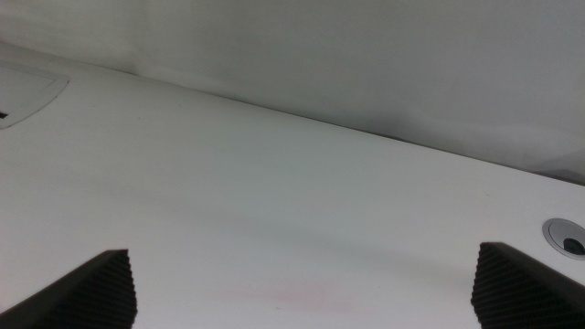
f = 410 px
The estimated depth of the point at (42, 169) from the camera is forty-five centimetres.
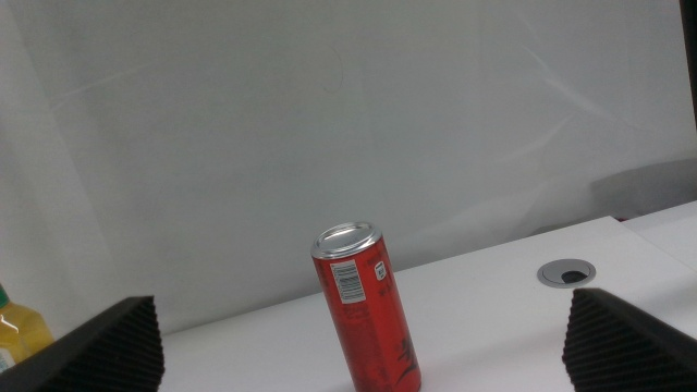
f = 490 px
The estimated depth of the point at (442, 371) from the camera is forty-one centimetres.
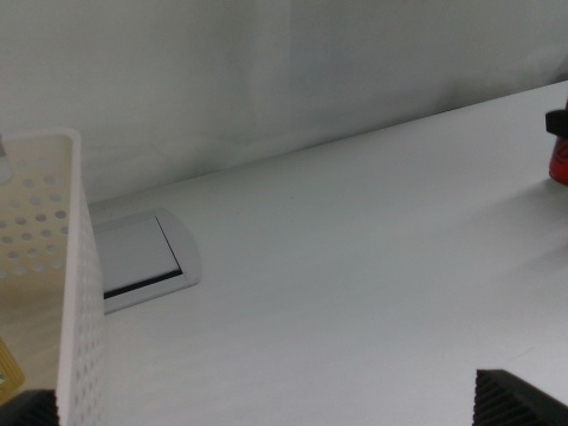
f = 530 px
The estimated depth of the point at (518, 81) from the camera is seventy-three centimetres.
